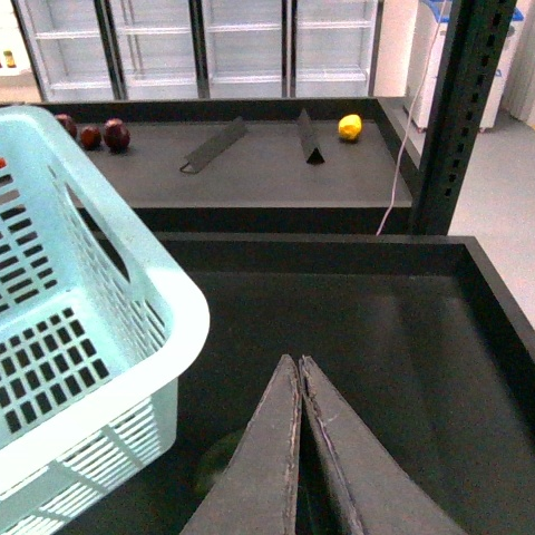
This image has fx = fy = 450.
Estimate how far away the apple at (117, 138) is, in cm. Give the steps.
Physical size: about 9.2 cm
Opposite edges: (117, 118), (117, 152)
Size in pixels = 152 - 118 = 34 px
Depth = focal length * physical size / size in pixels = 450 * 9.2 / 34 = 121.8 cm
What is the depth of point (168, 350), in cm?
21.0
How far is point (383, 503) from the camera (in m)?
0.06
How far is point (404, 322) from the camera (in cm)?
69.0
